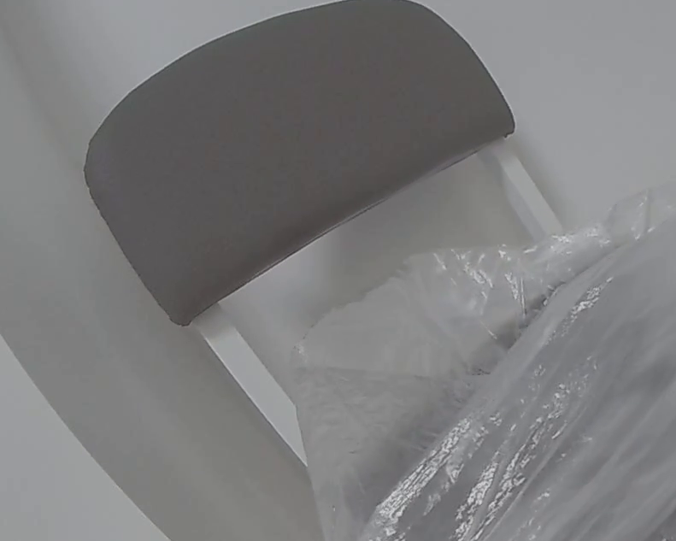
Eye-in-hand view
> what is the distance from camera to pixel column 158, row 27 minus the distance to pixel column 237, row 149
Use a full sentence.
The distance from the camera to pixel column 158, row 27 exceeds that to pixel column 237, row 149 by 0.173 metres.
> Which is closest to the camera between pixel column 288, row 415 and pixel column 461, row 44? Use a full sentence.
Of pixel column 288, row 415 and pixel column 461, row 44, nearest the camera position is pixel column 288, row 415.
> Of pixel column 632, row 155 and pixel column 64, row 255, which sits deeper in the scene? Use a full sentence.
Looking at pixel column 632, row 155 and pixel column 64, row 255, the one further back is pixel column 632, row 155.
> Estimate, in the real 3D scene, the distance from pixel column 244, row 246 to pixel column 64, row 255. Use a full sentence.
The vector from pixel column 244, row 246 to pixel column 64, row 255 has a length of 0.187 metres.
> What's the distance from my viewpoint to pixel column 244, row 246? Use a full sentence.
Pixel column 244, row 246 appears at a camera distance of 0.355 metres.
